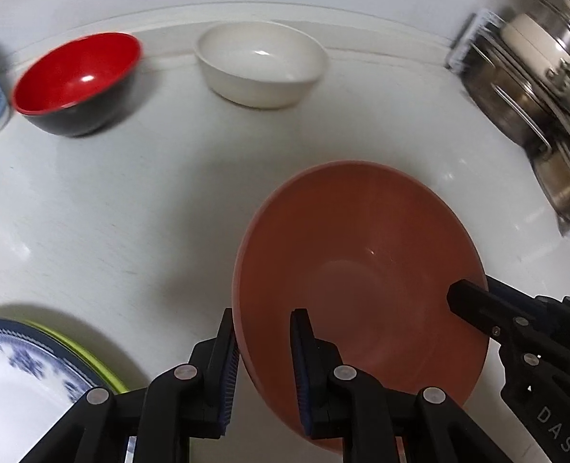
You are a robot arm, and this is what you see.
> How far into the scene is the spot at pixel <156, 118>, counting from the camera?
23.9 cm
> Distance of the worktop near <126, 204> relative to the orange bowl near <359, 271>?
16.9 cm
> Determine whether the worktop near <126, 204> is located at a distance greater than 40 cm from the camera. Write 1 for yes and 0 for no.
0
